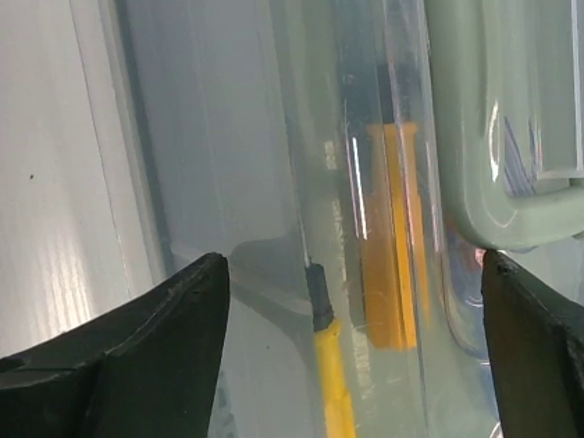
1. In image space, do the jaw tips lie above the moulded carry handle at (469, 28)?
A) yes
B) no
B
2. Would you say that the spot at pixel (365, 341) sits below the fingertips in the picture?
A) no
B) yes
B
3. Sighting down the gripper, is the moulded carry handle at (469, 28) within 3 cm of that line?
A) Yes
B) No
B
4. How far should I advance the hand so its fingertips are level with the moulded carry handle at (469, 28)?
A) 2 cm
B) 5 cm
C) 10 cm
B
